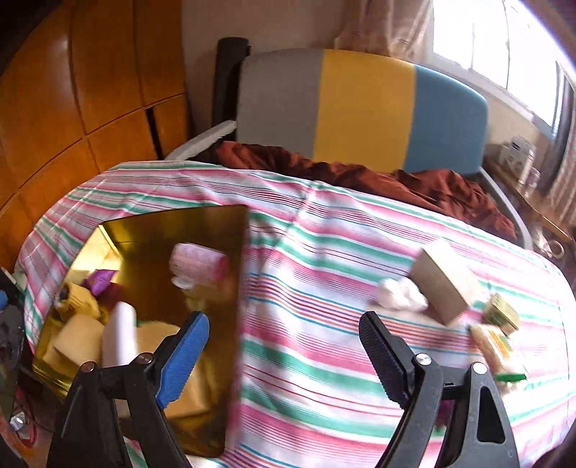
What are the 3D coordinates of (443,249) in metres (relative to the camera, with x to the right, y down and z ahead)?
(0.208, -0.002, 0.233)

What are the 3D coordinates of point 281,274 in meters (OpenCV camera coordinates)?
(-0.002, 0.027, 0.257)

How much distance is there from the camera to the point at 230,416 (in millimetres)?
122

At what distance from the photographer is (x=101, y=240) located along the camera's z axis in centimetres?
28.6

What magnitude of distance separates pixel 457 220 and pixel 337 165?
0.29 metres

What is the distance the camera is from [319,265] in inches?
11.03

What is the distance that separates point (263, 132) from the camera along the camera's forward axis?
2.895 feet

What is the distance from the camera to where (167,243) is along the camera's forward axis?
31.2 cm

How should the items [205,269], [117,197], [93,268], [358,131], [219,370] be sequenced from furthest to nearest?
[358,131], [117,197], [93,268], [205,269], [219,370]

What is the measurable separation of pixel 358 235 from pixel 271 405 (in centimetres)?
25.3

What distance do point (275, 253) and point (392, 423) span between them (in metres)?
0.24

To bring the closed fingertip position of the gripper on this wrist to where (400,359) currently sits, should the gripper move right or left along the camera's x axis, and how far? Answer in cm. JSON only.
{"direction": "right", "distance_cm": 4.4}

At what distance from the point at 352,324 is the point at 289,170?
383mm

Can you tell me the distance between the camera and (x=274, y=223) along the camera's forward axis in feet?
1.05

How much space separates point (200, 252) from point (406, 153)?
85.7 centimetres

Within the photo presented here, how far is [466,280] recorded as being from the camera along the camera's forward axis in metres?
0.20

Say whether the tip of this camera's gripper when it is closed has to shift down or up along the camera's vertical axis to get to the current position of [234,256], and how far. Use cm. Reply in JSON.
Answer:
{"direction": "up", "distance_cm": 2.9}

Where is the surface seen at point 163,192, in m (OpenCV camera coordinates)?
(-0.265, -0.130, 0.426)

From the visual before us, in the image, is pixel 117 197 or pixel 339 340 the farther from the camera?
pixel 117 197

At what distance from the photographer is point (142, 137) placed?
2.894 feet

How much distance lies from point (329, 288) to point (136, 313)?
245mm

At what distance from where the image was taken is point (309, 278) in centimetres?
26.5

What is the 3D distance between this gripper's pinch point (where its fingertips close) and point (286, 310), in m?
0.10

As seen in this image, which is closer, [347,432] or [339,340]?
[347,432]

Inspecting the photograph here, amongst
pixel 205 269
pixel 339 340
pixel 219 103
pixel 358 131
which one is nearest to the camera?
pixel 339 340

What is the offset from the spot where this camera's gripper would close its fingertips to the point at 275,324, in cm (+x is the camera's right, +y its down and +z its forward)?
(-0.9, 3.6, 8.3)

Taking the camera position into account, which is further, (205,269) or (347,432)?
(205,269)
